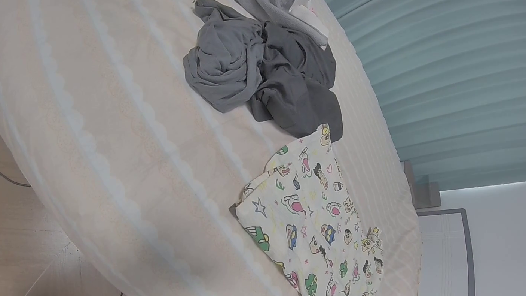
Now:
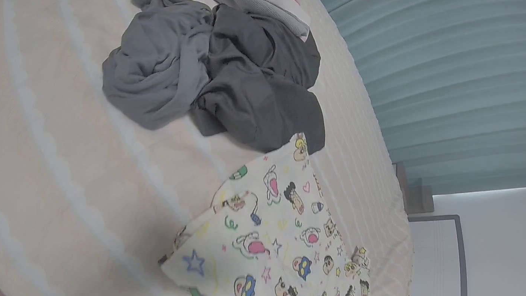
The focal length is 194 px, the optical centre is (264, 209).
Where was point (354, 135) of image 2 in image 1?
[364, 131]
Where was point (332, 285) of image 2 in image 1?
[351, 256]
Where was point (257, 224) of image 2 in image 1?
[297, 188]
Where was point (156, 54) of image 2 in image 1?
[229, 56]
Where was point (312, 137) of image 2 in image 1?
[333, 128]
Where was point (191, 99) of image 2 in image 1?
[253, 92]
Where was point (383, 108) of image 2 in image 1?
[389, 107]
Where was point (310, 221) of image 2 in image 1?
[333, 197]
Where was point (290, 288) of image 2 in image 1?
[321, 247]
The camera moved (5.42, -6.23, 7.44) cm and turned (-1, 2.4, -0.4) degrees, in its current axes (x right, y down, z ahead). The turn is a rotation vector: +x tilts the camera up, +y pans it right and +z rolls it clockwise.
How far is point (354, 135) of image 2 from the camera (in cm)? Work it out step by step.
Match in image 1: (364, 131)
Lens distortion: too large to triangulate
Depth ≈ 65.5 cm
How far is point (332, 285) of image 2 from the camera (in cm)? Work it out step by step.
Match in image 1: (351, 256)
Lens distortion: too large to triangulate
Depth ≈ 43.5 cm
